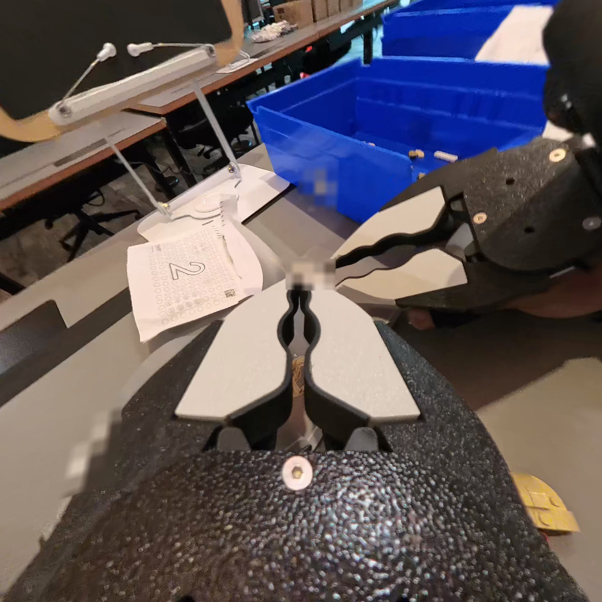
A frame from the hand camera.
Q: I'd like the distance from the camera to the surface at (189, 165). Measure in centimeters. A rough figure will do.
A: 218
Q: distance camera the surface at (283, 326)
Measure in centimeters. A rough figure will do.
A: 10
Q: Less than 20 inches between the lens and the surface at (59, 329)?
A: Yes
